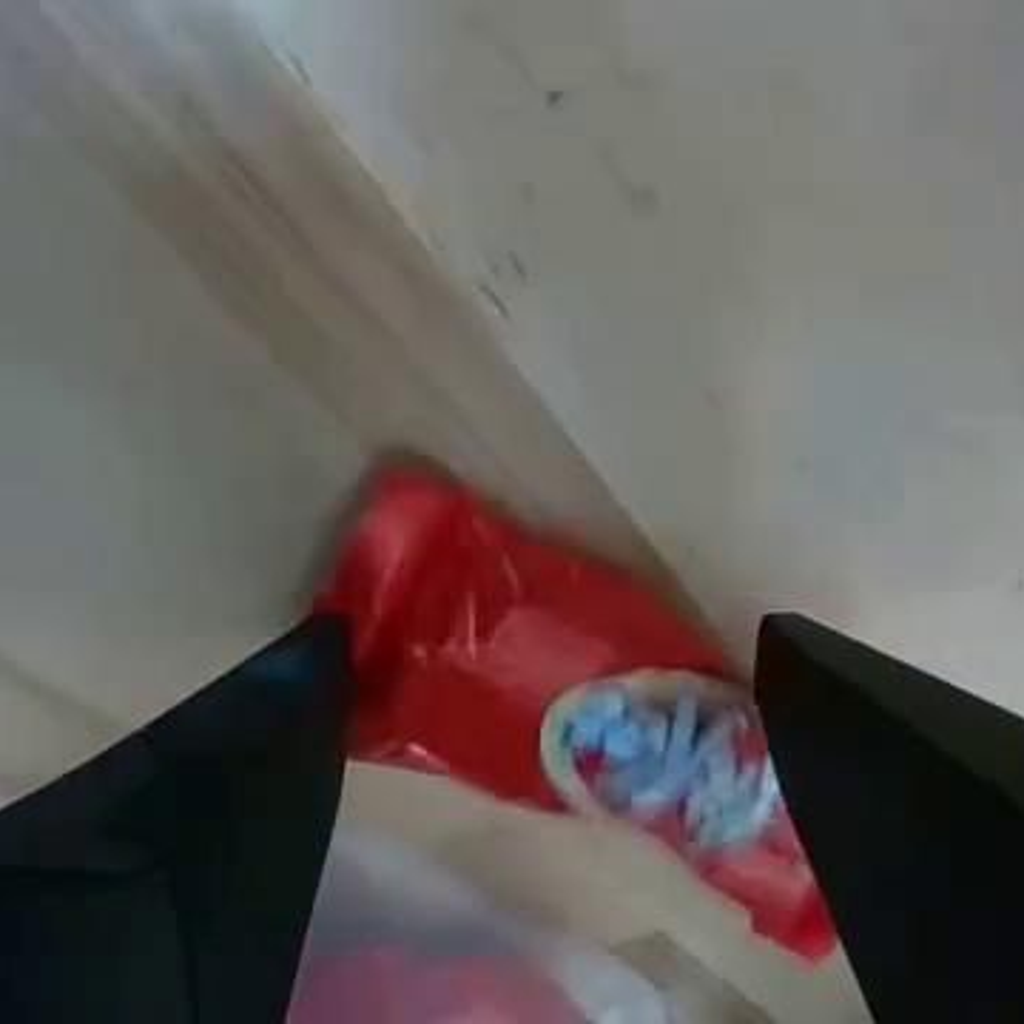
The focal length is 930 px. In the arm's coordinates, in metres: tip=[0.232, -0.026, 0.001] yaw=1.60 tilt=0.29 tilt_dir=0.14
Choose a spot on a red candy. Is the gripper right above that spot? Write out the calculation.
Red candy: at (564, 723)
Going straight down, the gripper lands at: (580, 663)
Gap right in the image ~ -0.002 m
Gap up in the image ~ -0.007 m
Image right, in the arm's axes = (cos(yaw), sin(yaw)) = (cos(1.60), sin(1.60)) = (-0.029, 1.000)
Image up, in the arm's axes = (-sin(yaw), cos(yaw)) = (-1.000, -0.029)
Move = gap right * image right + gap up * image up = -0.002 * (-0.029, 1.000) + (-0.007) * (-1.000, -0.029) = (0.007, -0.002) m
Goal = tip + move = (0.232, -0.026) + (0.007, -0.002) = (0.239, -0.028) m
Length of the move = sqrt(0.007**2 + (-0.002)**2) = 0.007 m
Lined up (within 0.02 m)? 0.007 < 0.02, so yes
